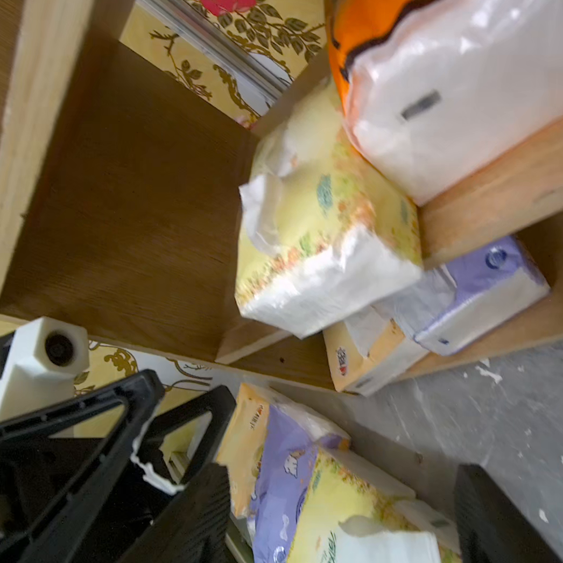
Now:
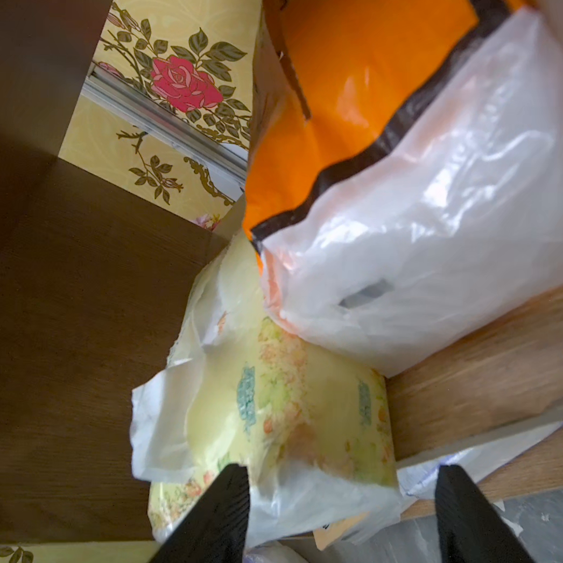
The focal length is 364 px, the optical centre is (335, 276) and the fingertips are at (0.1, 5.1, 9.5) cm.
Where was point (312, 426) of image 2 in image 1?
[372, 209]
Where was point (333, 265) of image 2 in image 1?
[405, 75]
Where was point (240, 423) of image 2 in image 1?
[319, 209]
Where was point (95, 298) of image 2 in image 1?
[158, 172]
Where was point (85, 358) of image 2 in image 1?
[154, 218]
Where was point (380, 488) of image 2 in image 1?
[412, 265]
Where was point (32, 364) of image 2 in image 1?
[115, 215]
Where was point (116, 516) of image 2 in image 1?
[182, 338]
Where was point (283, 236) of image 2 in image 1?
[371, 56]
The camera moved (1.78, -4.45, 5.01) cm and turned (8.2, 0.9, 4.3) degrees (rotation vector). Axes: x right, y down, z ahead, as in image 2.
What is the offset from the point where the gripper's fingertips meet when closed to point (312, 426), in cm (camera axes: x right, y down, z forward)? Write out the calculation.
Match in image 1: (372, 209)
Lens distortion: small, but non-square pixels can throw off triangulation
Depth ≈ 10.3 cm
Right of the camera ≈ -0.6 cm
Down from the camera ≈ 4.0 cm
From the fingertips = (right, down, depth) - fingertips = (-0.6, 4.0, 10.3) - (0.1, 5.1, 9.5) = (-0.7, -1.1, 0.8) cm
Would closing now pinch that exact spot? maybe
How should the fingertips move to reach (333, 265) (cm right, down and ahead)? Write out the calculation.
Match in image 1: (405, 75)
Lens distortion: small, but non-square pixels can throw off triangulation
Depth ≈ 8.2 cm
Right of the camera = (x - centre x) · depth / focal length = (333 - 335) · 8.2 / 364 = 0.0 cm
Down from the camera = (y - centre y) · depth / focal length = (265 - 276) · 8.2 / 364 = -0.2 cm
From the fingertips = (right, down, depth) - fingertips = (0.0, -0.2, 8.2) - (0.1, 5.1, 9.5) = (-0.1, -5.3, -1.3) cm
Would closing now pinch that exact spot? no
